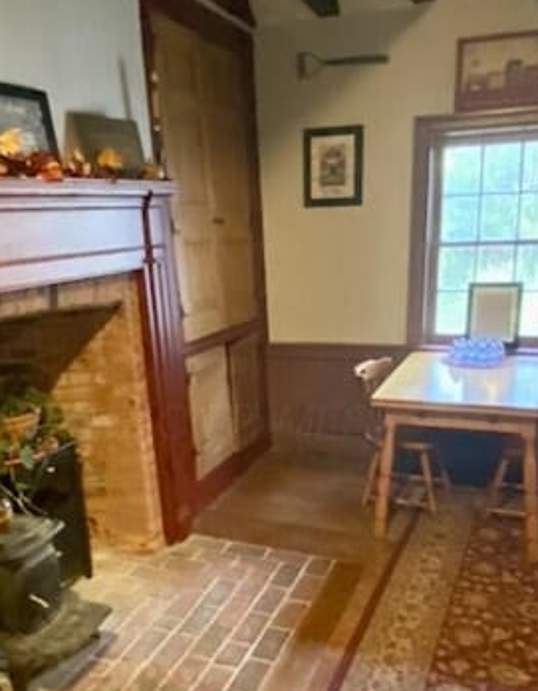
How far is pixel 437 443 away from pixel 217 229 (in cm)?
176

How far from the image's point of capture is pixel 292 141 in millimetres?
4372

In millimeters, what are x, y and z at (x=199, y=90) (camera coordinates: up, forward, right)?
(1298, 3776, -372)

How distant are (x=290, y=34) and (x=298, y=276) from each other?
4.54 feet

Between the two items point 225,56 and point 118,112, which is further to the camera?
point 225,56

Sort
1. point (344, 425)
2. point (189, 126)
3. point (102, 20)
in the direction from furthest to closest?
point (344, 425), point (189, 126), point (102, 20)

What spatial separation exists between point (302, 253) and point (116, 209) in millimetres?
1814

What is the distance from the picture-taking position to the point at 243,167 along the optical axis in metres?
4.29

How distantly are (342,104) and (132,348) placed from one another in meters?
2.09

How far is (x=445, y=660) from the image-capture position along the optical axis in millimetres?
2396

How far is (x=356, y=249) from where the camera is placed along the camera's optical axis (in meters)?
4.34

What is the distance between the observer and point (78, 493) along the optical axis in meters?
2.84

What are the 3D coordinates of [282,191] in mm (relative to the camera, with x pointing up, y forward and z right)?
(920, 4436, 75)

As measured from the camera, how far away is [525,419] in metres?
2.96

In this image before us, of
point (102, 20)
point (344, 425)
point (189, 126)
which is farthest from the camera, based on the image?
point (344, 425)

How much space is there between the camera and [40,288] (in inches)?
99.2

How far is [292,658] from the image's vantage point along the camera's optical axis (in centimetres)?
245

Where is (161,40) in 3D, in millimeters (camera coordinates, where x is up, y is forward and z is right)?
(1404, 3429, -514)

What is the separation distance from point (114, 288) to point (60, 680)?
5.09ft

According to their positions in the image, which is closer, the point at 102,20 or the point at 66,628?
the point at 66,628

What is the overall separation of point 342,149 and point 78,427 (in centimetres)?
229

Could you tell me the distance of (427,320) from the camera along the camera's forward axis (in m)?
4.28

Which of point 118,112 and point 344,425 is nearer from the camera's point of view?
point 118,112
